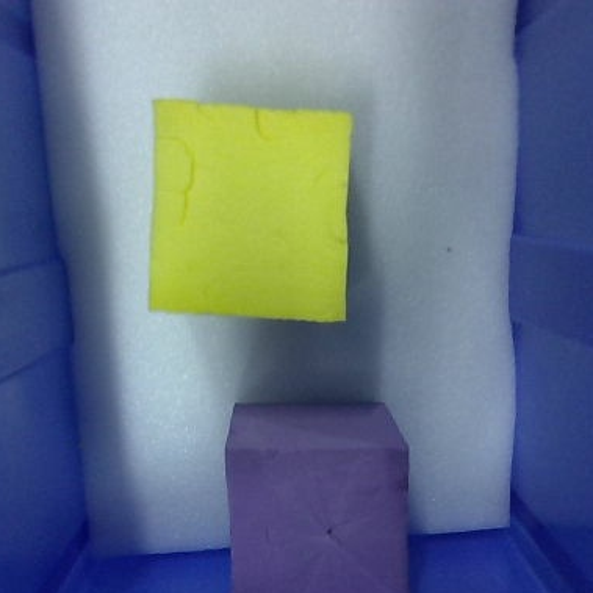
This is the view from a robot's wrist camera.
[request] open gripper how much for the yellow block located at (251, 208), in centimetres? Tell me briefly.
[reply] 5.9 cm
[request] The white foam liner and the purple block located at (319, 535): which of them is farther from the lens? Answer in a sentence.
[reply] My answer is the white foam liner.
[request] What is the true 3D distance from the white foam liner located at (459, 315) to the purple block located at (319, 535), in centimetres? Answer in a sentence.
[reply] The distance is about 10.5 cm.
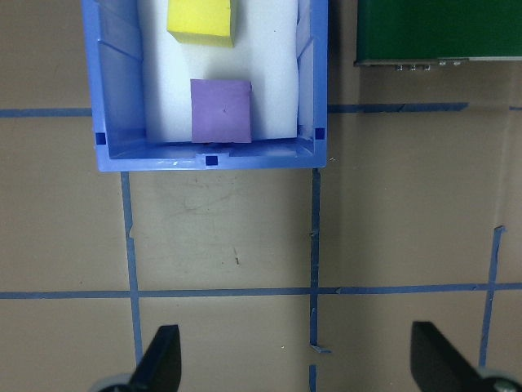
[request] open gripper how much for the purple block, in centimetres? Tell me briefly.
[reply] 6.0 cm
